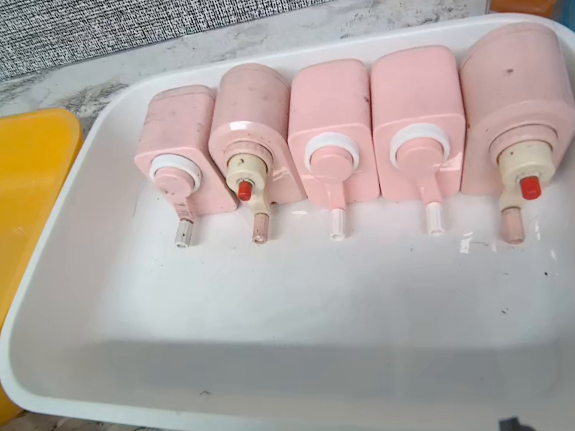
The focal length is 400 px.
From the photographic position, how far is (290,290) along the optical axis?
288 mm

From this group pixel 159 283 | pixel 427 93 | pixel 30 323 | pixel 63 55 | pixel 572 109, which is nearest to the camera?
pixel 572 109

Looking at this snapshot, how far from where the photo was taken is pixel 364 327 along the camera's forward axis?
0.850 ft

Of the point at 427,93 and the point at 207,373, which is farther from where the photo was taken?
the point at 207,373

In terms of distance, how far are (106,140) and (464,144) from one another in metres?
0.277

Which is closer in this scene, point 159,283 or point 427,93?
point 427,93

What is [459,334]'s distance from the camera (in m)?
0.240

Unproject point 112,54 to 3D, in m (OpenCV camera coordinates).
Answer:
(-0.251, -0.216, 0.603)

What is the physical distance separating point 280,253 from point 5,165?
0.318 meters

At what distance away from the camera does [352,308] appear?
268mm

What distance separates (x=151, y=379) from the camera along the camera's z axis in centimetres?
28.5

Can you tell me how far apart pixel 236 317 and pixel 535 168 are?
21.0cm

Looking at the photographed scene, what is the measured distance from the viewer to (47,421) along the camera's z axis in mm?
299

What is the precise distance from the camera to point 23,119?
15.10 inches

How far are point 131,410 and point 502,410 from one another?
0.198 meters

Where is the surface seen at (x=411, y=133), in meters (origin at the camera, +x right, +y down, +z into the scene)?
(0.075, -0.046, 0.238)

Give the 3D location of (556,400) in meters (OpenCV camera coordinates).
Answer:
(0.147, 0.094, 0.208)

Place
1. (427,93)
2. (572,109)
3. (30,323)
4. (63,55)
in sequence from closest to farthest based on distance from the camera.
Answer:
(572,109) → (427,93) → (30,323) → (63,55)

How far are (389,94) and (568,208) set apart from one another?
13.0cm

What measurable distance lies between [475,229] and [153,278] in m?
0.249

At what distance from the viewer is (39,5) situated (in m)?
0.564

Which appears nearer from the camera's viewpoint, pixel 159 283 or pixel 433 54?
pixel 433 54

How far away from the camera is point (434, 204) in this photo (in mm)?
270
